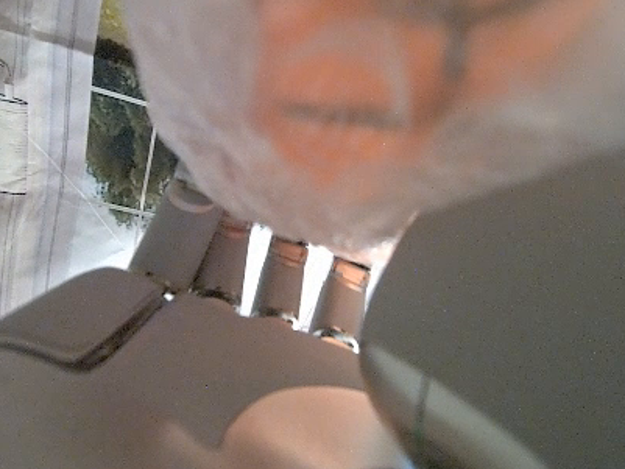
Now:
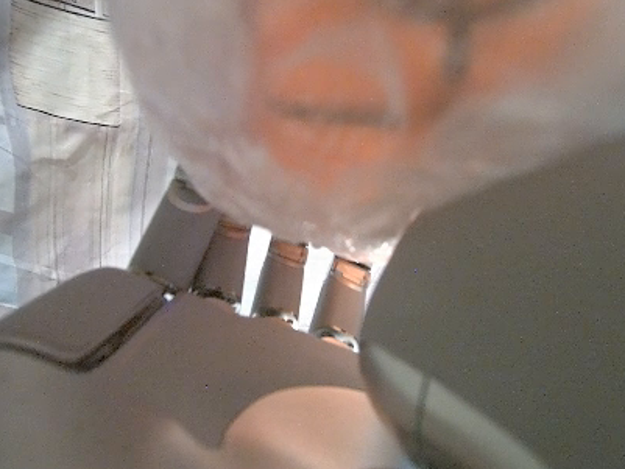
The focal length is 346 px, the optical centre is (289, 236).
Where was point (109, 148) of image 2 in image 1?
[14, 214]
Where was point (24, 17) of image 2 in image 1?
out of view
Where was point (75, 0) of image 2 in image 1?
out of view
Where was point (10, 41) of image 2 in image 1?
out of view
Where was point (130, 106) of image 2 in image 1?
[38, 175]
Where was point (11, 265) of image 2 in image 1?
out of view
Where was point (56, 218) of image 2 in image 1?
out of view
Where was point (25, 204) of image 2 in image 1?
out of view
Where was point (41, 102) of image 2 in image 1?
out of view
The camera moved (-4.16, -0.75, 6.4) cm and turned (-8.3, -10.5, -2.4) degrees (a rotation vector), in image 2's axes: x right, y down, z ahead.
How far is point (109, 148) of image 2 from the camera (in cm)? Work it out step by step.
Match in image 1: (14, 214)
Lens distortion: small, but non-square pixels can throw off triangulation
Depth ≈ 41.5 cm
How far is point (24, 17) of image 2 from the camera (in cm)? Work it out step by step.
Match in image 1: out of view, so can't triangulate
Depth ≈ 35.4 cm
